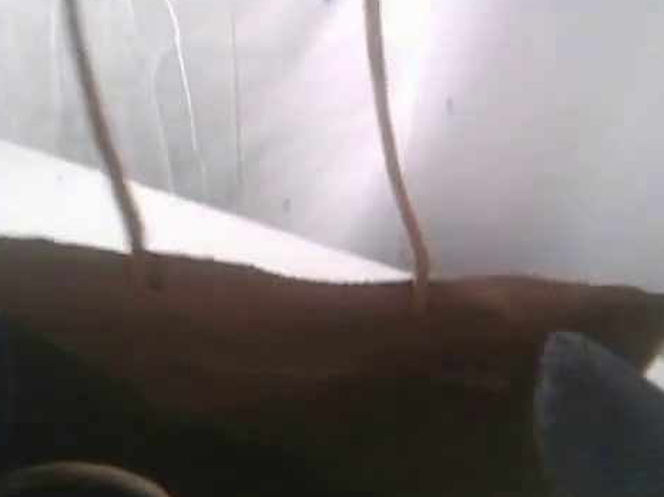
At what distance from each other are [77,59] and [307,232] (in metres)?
0.285

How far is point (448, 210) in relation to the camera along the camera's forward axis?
58.0 cm

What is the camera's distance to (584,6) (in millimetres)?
422

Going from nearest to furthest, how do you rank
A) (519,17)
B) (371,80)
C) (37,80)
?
(519,17) → (371,80) → (37,80)

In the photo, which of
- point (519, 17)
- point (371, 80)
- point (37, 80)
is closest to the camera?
point (519, 17)

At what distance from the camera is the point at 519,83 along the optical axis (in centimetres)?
47.8

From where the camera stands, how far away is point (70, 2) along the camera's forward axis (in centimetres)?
60.2

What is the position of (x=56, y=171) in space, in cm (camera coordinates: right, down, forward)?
(-22.1, -6.1, 54.9)

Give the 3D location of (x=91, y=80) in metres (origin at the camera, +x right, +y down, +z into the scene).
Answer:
(-0.238, -0.166, 0.674)

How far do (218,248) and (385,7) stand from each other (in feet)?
0.684

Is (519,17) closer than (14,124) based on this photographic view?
Yes

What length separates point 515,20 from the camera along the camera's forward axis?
44.8 centimetres

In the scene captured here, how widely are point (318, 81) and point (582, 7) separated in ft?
0.699

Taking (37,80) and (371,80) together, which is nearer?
(371,80)

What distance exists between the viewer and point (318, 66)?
1.813 feet

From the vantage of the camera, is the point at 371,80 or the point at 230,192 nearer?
the point at 371,80

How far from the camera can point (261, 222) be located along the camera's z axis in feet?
2.438

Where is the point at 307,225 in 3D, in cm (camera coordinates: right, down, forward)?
(-2.5, -2.3, 71.1)

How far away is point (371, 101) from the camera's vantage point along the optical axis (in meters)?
0.554

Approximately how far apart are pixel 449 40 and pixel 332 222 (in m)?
0.251

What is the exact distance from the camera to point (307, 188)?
66.6cm

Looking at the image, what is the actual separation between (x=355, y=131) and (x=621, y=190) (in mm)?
205
